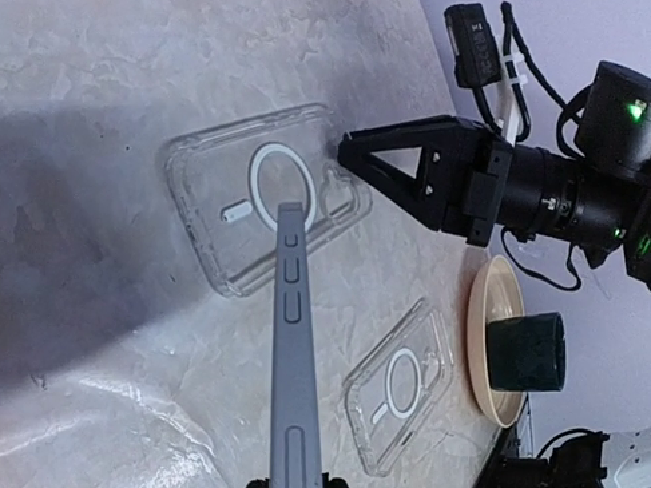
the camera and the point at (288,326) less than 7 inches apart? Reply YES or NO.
YES
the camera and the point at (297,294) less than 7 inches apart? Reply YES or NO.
YES
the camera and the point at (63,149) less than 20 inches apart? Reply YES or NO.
YES
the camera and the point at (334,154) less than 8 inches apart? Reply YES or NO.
NO
